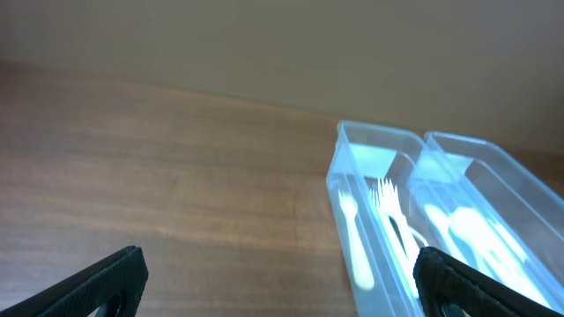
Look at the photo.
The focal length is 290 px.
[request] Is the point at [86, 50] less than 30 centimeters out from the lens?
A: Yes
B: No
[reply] B
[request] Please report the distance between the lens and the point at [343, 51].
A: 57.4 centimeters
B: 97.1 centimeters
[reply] A
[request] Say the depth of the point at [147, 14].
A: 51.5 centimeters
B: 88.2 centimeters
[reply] A
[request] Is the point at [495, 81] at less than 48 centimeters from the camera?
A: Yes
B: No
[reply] B
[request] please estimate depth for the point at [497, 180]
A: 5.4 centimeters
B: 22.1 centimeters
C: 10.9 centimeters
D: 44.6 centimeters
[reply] D
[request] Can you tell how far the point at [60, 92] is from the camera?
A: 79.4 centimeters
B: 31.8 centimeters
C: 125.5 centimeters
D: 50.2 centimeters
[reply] D
